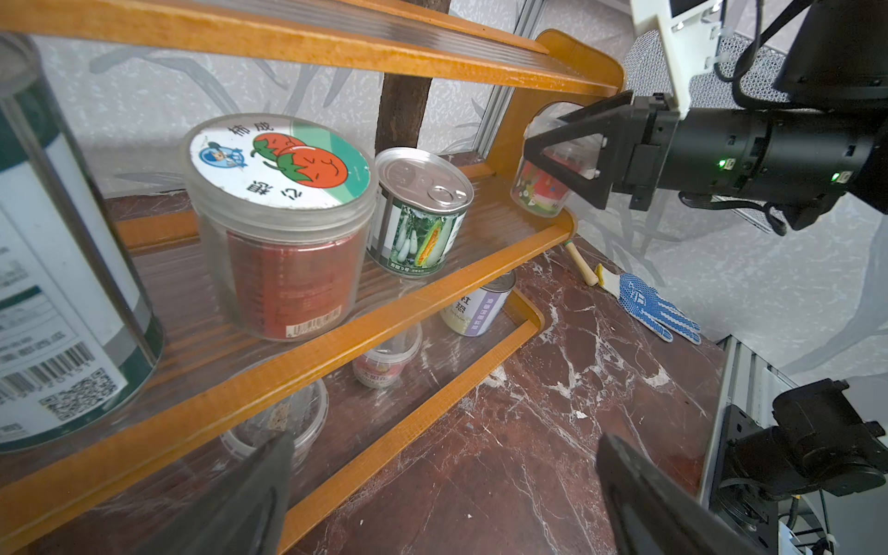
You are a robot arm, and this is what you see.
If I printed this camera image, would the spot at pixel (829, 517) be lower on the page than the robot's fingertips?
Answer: yes
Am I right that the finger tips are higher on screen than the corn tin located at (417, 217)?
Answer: no
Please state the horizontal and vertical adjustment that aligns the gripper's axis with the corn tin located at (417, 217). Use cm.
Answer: left 2 / up 3
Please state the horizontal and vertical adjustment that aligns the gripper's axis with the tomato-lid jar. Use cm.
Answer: left 7 / up 5
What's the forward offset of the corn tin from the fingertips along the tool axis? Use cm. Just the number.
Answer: 14
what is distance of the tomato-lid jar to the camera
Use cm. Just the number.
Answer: 13
